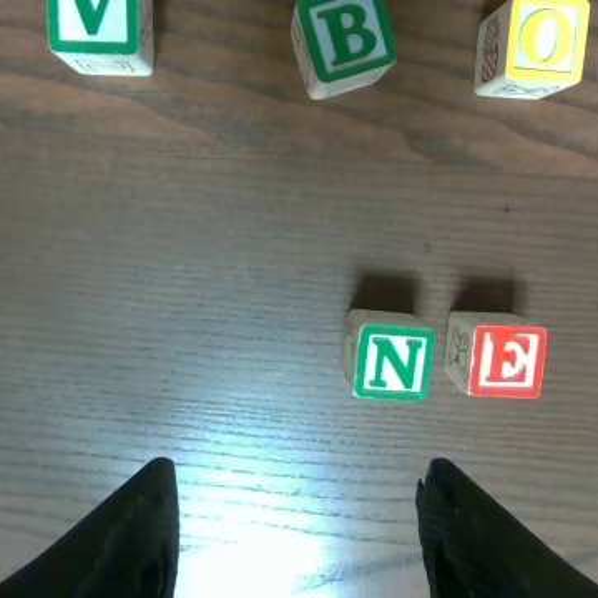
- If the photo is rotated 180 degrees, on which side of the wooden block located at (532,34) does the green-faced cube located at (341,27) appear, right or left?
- right
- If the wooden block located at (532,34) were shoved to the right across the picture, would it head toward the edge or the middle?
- the edge
